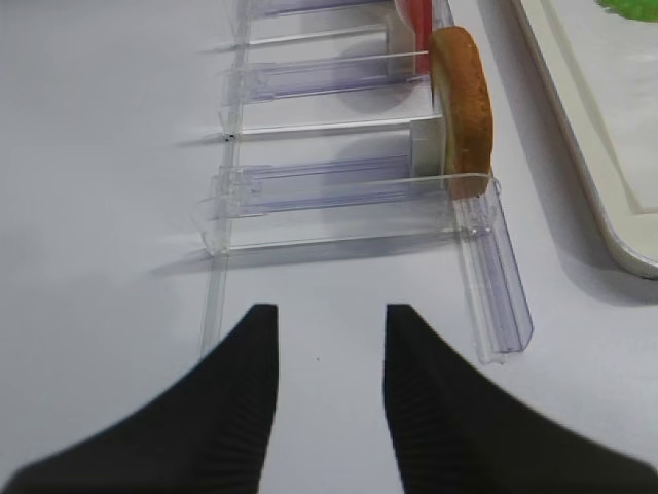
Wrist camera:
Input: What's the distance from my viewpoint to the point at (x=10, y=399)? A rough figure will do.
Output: around 0.29 metres
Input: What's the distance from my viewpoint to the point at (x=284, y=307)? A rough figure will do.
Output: around 0.30 metres
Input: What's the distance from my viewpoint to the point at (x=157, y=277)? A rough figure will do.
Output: around 0.32 metres
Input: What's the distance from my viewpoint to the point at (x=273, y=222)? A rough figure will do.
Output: around 0.34 metres
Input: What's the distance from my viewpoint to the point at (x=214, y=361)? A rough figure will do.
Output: around 0.09 metres
